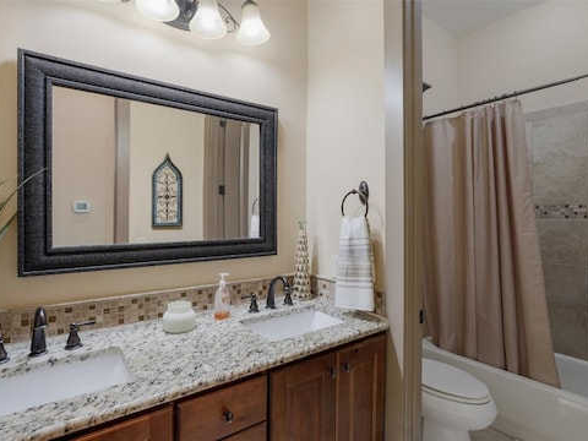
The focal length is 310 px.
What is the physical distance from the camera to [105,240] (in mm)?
1209

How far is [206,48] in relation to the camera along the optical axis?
1.47 meters

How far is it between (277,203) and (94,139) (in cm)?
90

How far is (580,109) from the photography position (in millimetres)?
2119

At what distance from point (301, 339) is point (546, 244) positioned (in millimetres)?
2102

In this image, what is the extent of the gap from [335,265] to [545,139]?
75.0 inches

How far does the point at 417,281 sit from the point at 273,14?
1.58 meters

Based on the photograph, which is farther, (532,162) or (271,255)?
(532,162)

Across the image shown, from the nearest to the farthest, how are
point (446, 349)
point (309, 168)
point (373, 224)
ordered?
1. point (373, 224)
2. point (309, 168)
3. point (446, 349)

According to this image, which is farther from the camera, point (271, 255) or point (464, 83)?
point (464, 83)

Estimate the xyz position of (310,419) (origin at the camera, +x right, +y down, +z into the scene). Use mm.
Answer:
(56, 709, 1101)

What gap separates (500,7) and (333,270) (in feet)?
7.57

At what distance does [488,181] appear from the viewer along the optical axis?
2.02 metres

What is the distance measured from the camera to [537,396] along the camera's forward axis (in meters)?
1.71

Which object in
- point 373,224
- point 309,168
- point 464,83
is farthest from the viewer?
point 464,83

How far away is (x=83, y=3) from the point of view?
117 cm

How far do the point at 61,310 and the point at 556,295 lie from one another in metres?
2.92

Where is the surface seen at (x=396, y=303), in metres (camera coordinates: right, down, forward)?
(0.43, 0.36, 1.34)

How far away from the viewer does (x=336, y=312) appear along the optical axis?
150 cm

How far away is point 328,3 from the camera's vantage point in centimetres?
169

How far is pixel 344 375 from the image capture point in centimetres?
120

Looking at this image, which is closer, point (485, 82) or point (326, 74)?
point (326, 74)

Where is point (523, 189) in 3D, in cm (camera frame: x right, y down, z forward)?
(135, -18, 188)
